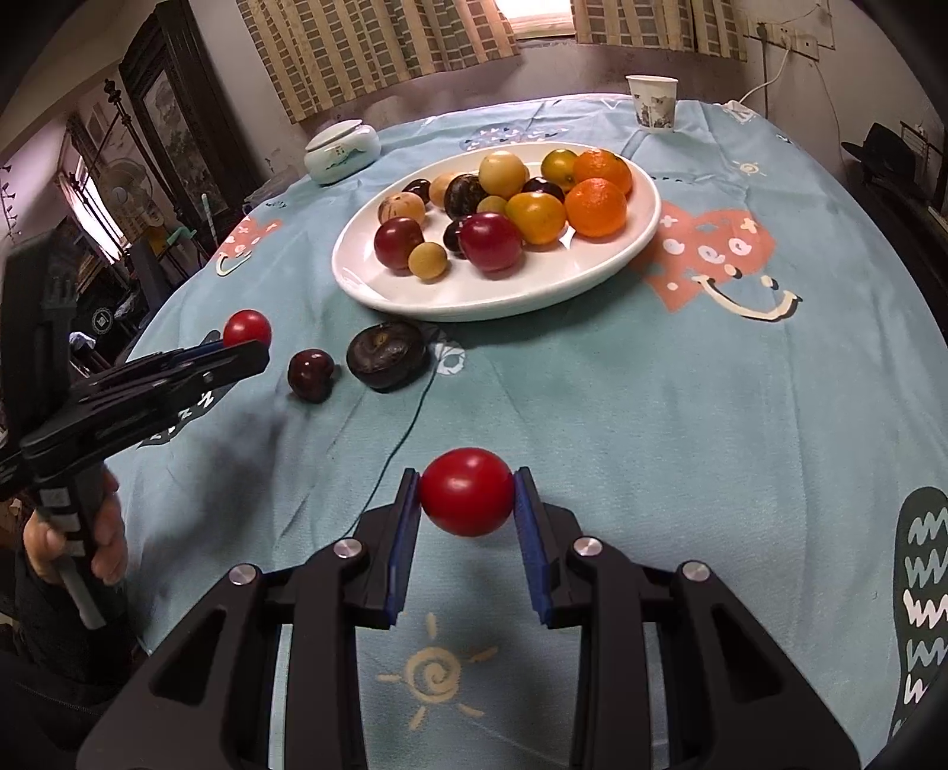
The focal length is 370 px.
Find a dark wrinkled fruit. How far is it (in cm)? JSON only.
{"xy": [386, 354], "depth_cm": 19.3}
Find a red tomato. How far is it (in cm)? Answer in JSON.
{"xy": [466, 490], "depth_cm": 10.7}
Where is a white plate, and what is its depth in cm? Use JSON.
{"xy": [468, 287], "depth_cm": 23.3}
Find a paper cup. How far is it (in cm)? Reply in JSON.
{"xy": [653, 105], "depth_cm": 32.2}
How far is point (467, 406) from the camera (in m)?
0.19
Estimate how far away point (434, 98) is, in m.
0.93
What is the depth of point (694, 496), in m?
0.13
